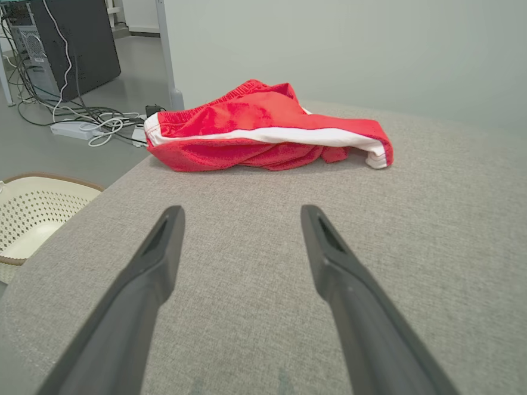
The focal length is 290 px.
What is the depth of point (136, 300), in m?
0.068
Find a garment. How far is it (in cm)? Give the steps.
Position in the image: (253, 128)
Edges: (144, 126), (378, 123)
Apparent span = √((378 − 144)² + (126 − 123)²) = 234 px
True span ≈ 24.9 cm
Depth = focal length × true span / apparent span = 290 × 24.9 / 234 = 30.9 cm
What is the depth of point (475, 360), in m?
0.152
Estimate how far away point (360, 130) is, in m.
0.278
